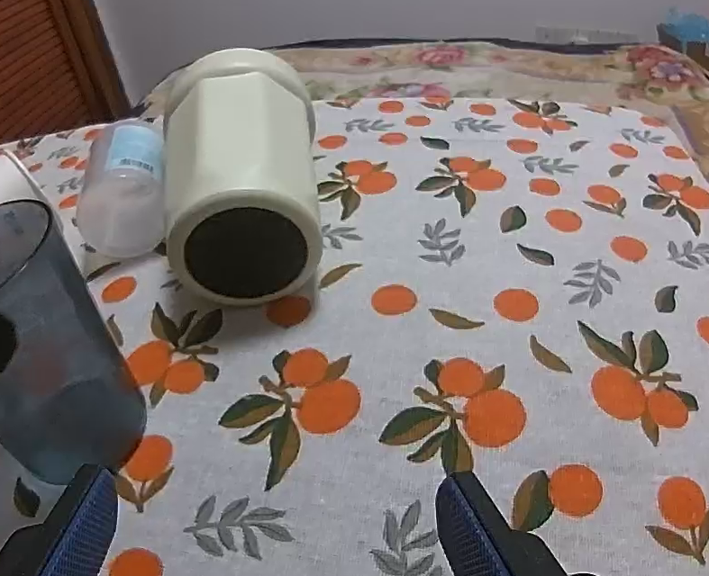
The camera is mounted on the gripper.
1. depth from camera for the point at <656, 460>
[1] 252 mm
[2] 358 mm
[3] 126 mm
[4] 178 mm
4
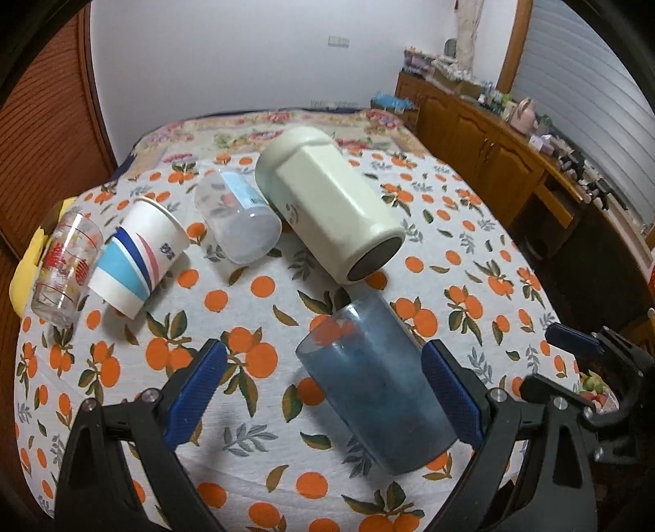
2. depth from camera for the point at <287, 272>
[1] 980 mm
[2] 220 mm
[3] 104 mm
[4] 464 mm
2
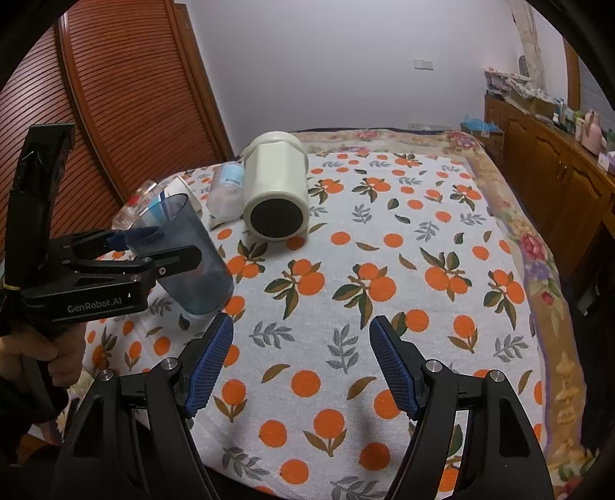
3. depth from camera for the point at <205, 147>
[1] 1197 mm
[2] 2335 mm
1
